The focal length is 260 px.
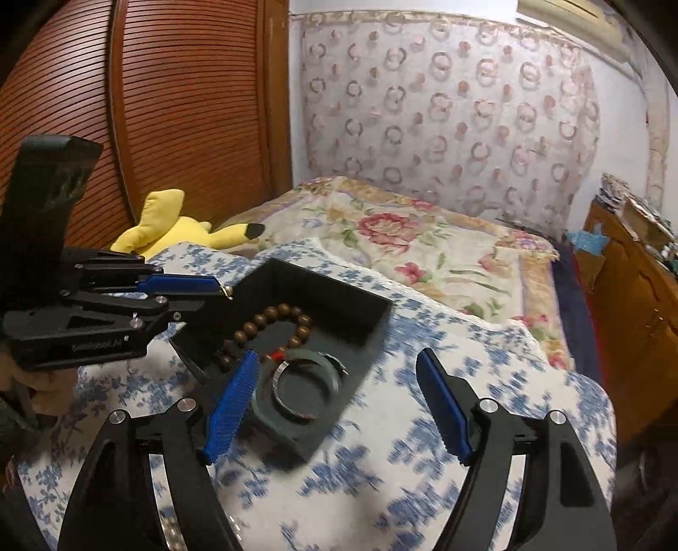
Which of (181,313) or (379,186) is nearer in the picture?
(181,313)

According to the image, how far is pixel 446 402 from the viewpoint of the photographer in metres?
0.08

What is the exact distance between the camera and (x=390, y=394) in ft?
0.64

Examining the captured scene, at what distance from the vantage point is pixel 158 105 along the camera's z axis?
0.56 meters

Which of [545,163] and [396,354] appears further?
[545,163]

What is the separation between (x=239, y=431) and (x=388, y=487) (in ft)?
0.39

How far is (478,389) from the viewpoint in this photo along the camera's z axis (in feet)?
0.63

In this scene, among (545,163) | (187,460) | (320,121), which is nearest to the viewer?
(187,460)

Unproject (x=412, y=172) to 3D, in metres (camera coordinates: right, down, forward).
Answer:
(0.566, -0.852, 1.778)

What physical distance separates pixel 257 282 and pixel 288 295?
0.03 meters

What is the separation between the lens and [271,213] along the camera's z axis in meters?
1.01

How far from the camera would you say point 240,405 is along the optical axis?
8.7 centimetres

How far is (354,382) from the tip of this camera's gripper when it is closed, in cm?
4.6

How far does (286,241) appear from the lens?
880mm

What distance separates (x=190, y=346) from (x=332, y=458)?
139mm

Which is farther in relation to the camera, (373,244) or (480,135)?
(480,135)

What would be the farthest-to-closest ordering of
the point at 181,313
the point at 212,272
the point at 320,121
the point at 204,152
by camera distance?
the point at 320,121 → the point at 204,152 → the point at 212,272 → the point at 181,313

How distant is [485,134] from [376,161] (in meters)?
0.87

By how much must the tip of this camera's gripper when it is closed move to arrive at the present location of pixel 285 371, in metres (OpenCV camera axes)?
(-0.044, 0.034, 0.075)

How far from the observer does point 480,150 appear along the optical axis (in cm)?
143.6

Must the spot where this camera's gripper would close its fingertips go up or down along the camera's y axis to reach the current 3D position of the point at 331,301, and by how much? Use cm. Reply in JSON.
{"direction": "up", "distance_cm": 2.3}

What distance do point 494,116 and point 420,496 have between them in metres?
1.97

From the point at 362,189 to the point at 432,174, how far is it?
798mm

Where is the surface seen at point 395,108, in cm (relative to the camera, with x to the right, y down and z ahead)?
(41.5, -128.0, 153.8)

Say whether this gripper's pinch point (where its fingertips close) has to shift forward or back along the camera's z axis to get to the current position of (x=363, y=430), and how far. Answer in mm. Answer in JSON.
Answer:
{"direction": "forward", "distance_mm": 44}

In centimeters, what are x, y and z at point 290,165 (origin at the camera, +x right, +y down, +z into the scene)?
(-40.7, -103.1, 205.2)

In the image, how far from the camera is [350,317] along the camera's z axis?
0.23 metres
